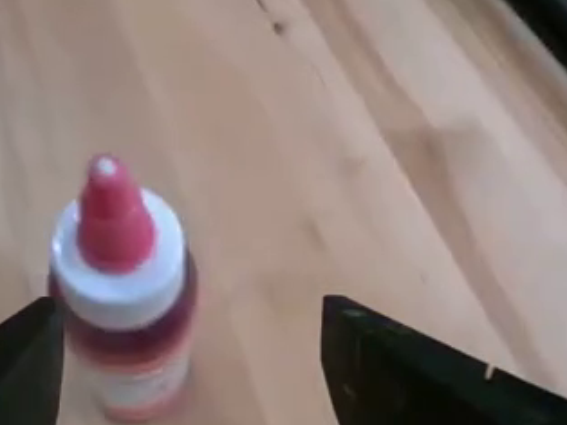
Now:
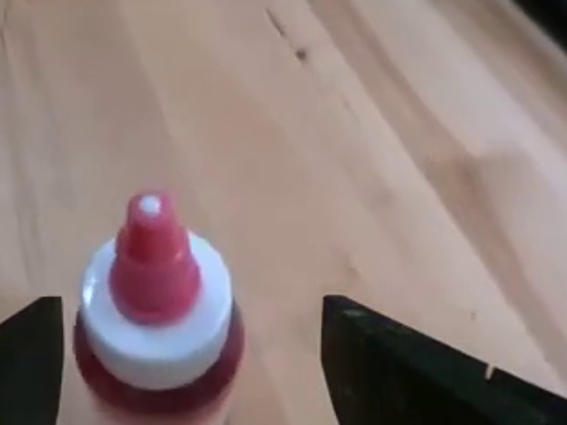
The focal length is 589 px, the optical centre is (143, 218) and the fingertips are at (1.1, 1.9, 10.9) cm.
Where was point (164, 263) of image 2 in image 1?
[121, 218]
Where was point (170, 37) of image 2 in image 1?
[154, 7]
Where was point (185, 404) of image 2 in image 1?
[146, 344]
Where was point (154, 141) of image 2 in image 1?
[136, 108]
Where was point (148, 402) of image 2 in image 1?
[112, 341]
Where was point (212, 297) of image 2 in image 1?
[166, 248]
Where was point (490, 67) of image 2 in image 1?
[457, 42]
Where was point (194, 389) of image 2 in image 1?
[153, 330]
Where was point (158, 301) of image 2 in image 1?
[117, 251]
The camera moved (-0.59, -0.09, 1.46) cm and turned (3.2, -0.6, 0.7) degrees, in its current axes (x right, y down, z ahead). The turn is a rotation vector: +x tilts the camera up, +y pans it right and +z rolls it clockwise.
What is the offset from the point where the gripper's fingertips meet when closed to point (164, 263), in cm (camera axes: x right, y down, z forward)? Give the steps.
In image 1: (121, 218)
Lens distortion: small
With the camera's turn undone = (121, 218) rotated by (-3.2, 0.6, -0.7) degrees = (127, 251)
Parallax in x = 127 - 164 = -37 px
Pixels from centre = 127 - 143 = -16 px
Depth = (focal length * move right - pixels from centre * move ahead) / parallax = (589 * (-0.59) - (-16) * 1.46) / (-37) = (-347.51 - (-23.36)) / (-37) = -324.15 / (-37) = 8.8 cm
Right of the camera = (x - centre x) * depth / focal length = (164 - 143) * 8.8 / 589 = 0.3 cm
Down from the camera = (y - centre y) * depth / focal length = (263 - 218) * 8.8 / 589 = 0.7 cm
From the fingertips = (right, down, depth) - fingertips = (0.3, 0.7, 8.8) - (1.1, 1.9, 10.9) = (-0.8, -1.2, -2.1) cm
Between the fingers? no
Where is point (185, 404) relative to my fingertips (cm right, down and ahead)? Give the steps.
In image 1: (146, 344)
Lens distortion: small
With the camera's turn undone = (146, 344) rotated by (-3.2, 0.6, -0.7) degrees = (154, 379)
Parallax in x = 154 - 185 = -31 px
Pixels from centre = 154 - 143 = 11 px
Depth = (focal length * move right - pixels from centre * move ahead) / parallax = (589 * (-0.59) - 11 * 1.46) / (-31) = (-347.51 - 16.06) / (-31) = -363.57 / (-31) = 11.7 cm
Right of the camera = (x - centre x) * depth / focal length = (185 - 143) * 11.7 / 589 = 0.8 cm
Down from the camera = (y - centre y) * depth / focal length = (404 - 218) * 11.7 / 589 = 3.7 cm
From the fingertips = (right, down, depth) - fingertips = (0.8, 3.7, 11.7) - (1.1, 1.9, 10.9) = (-0.3, 1.8, 0.8) cm
Between the fingers? no
